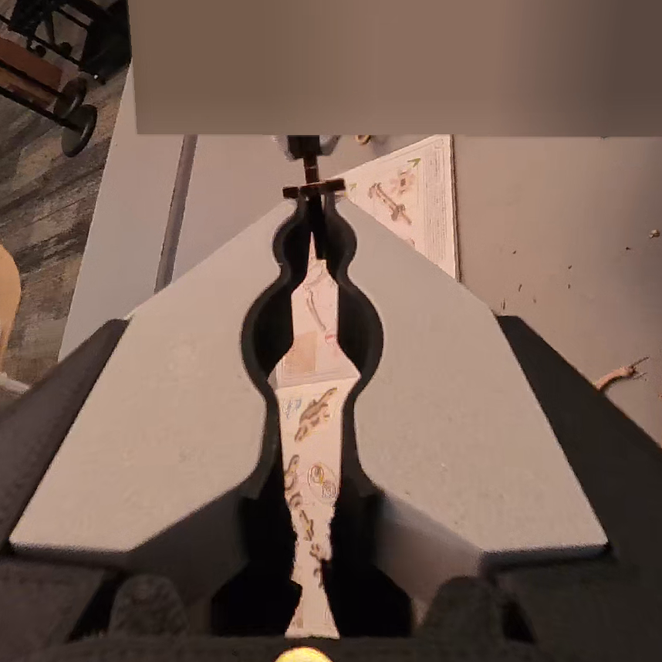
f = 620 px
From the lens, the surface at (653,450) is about 78 millimeters away.
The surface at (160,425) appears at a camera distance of 80 millimeters.
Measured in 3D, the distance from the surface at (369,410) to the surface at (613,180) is 289 millimeters.
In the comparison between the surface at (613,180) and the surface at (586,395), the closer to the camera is the surface at (586,395).
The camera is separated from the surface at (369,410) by 82 millimeters.
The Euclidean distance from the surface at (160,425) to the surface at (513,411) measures 45 millimeters.
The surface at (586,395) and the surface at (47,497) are 67 millimeters apart.
